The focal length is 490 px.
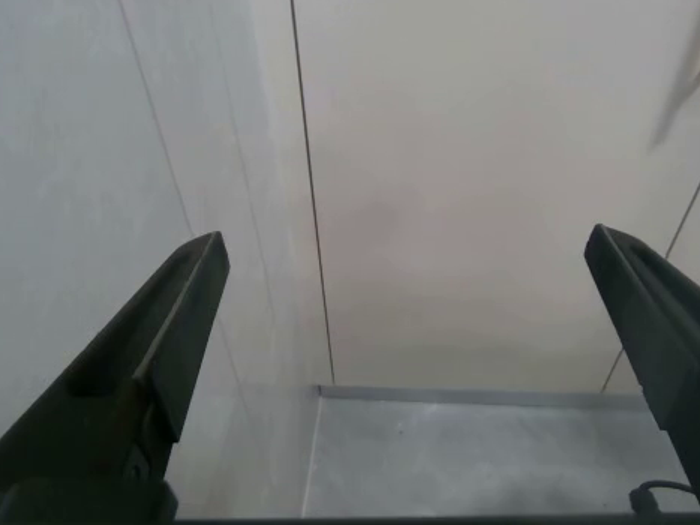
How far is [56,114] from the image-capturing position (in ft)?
0.546

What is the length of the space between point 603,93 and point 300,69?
0.264 m

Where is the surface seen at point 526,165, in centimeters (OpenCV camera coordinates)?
(17.3, -9.4, 47.0)

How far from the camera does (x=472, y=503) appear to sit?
689mm

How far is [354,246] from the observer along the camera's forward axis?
0.547 m

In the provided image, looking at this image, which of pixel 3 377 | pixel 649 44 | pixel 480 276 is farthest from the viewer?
pixel 480 276

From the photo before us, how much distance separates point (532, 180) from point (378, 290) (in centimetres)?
21.8

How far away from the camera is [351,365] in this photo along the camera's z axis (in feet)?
2.274

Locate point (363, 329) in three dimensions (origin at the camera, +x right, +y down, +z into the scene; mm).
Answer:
(18, 87, 639)

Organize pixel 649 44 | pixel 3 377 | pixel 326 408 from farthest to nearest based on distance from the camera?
pixel 326 408 → pixel 649 44 → pixel 3 377

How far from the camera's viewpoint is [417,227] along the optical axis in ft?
1.720

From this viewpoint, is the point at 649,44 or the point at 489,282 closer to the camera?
the point at 649,44

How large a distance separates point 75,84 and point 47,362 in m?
0.096

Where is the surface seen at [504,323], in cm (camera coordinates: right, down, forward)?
(20.0, 7.9, 62.1)

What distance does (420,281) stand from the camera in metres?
0.577

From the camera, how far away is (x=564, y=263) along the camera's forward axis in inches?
21.69

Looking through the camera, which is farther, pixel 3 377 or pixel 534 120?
pixel 534 120

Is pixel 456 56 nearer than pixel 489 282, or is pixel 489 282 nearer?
pixel 456 56

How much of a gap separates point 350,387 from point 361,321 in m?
0.210

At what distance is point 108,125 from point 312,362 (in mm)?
531

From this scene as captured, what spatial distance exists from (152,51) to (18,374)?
14.5 centimetres

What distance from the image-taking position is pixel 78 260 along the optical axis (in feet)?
0.600

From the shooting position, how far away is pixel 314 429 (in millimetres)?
750
